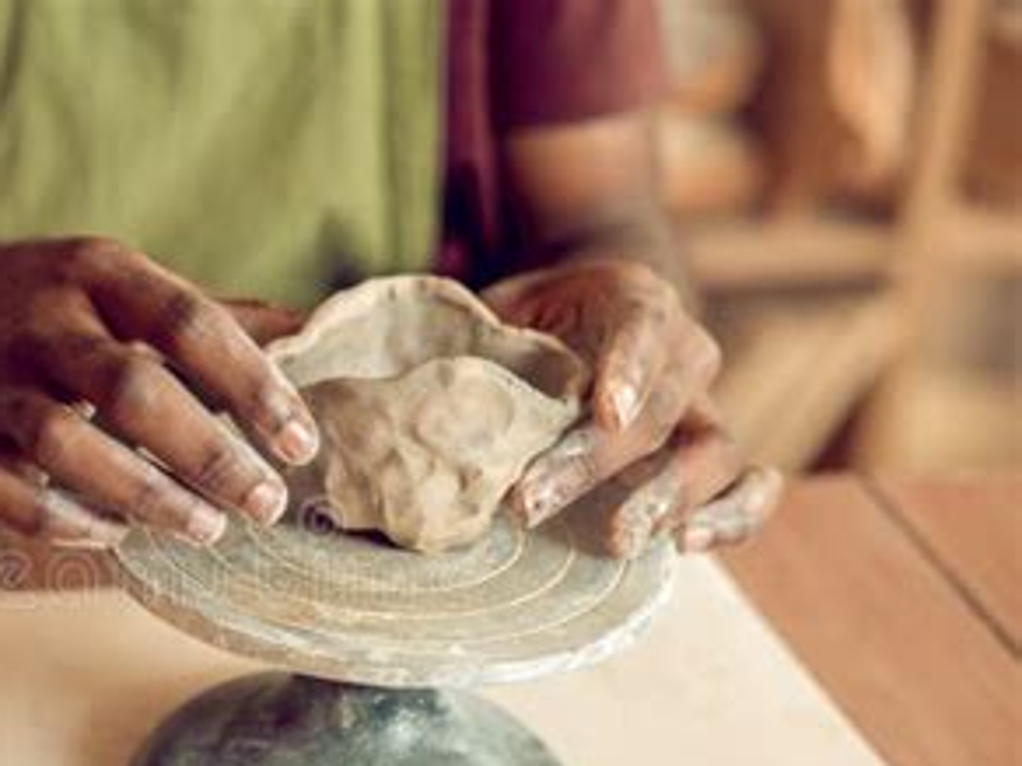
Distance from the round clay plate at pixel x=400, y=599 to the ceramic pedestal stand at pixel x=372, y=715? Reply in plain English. The distance of the ceramic pedestal stand at pixel x=372, y=715 from the round clay plate at pixel x=400, y=599 is about 7 cm.
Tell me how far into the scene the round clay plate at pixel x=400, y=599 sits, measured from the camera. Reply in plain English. The round clay plate at pixel x=400, y=599 appears at a camera distance of 150 cm.
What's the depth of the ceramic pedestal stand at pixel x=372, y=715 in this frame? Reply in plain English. Along the camera's viewing axis, the ceramic pedestal stand at pixel x=372, y=715 is 155 cm out.
